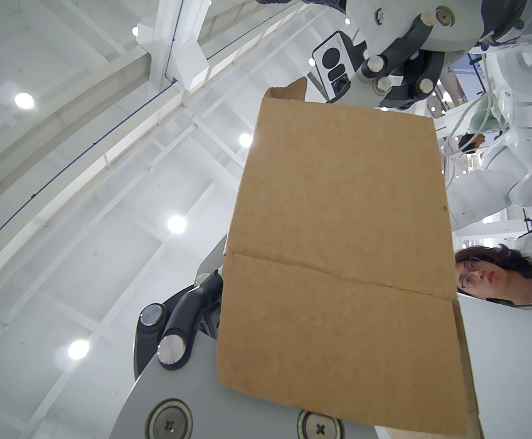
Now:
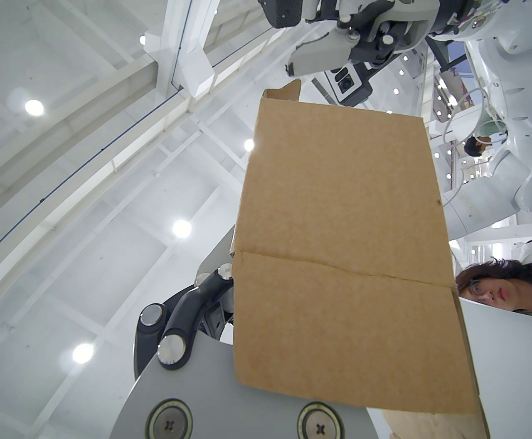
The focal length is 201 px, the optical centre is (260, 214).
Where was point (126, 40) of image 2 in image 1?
[118, 31]
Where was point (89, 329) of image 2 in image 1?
[84, 326]
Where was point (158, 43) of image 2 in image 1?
[151, 34]
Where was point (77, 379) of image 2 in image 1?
[73, 375]
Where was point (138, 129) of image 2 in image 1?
[131, 123]
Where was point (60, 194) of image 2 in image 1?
[51, 189]
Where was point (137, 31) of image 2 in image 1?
[129, 22]
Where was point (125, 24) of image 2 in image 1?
[117, 15]
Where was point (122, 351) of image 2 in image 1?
[118, 347]
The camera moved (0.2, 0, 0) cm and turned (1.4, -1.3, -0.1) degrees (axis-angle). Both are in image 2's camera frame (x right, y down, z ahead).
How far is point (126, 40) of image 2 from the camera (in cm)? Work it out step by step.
Match in image 1: (118, 31)
Lens distortion: too large to triangulate
Depth ≈ 339.1 cm
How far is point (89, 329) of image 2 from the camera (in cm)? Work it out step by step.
Match in image 1: (84, 326)
Lens distortion: too large to triangulate
Depth ≈ 298.8 cm
